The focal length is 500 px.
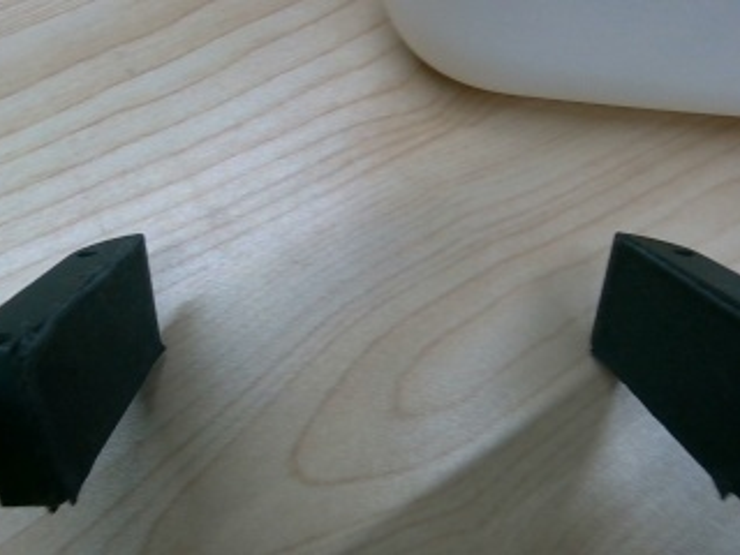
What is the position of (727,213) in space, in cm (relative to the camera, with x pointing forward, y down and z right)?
(11.6, -1.4, 8.0)

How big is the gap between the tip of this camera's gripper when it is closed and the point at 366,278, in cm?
0.5

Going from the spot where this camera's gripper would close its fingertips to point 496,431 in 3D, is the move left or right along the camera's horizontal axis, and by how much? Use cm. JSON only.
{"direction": "right", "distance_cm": 2.4}

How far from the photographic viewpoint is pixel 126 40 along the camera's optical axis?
0.127 meters

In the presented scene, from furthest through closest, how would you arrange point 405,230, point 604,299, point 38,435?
1. point 405,230
2. point 604,299
3. point 38,435

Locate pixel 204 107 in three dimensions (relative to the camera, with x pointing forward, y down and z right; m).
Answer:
(0.120, -0.041, -0.041)

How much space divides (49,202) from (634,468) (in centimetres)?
13.1

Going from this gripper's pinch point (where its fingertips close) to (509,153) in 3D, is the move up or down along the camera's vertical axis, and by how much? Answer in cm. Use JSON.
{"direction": "up", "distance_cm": 2.4}

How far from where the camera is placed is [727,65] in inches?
4.60

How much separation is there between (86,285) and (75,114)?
0.231ft

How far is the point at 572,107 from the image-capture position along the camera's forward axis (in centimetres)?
12.6

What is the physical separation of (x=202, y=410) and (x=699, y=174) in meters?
0.122

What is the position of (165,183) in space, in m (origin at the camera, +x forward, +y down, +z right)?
(0.112, -0.021, -0.047)

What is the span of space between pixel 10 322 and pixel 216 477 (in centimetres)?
4.5

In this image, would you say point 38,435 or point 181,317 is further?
point 181,317

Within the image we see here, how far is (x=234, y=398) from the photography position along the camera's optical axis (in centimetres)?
9.5

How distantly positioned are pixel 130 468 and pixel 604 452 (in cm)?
8.7

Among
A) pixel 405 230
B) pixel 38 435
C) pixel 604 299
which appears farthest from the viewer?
pixel 405 230

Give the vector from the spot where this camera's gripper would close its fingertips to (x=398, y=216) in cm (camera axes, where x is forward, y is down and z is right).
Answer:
(0.4, -0.9, 0.7)

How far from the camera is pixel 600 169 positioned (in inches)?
4.68

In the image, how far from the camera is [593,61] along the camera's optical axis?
11.6 centimetres

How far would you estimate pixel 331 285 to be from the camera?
10.4 cm

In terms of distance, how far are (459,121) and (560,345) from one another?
5.8 centimetres

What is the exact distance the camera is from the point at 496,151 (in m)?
0.119

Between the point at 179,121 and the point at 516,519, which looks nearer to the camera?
the point at 516,519

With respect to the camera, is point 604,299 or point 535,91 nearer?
point 604,299

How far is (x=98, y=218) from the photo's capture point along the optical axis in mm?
107
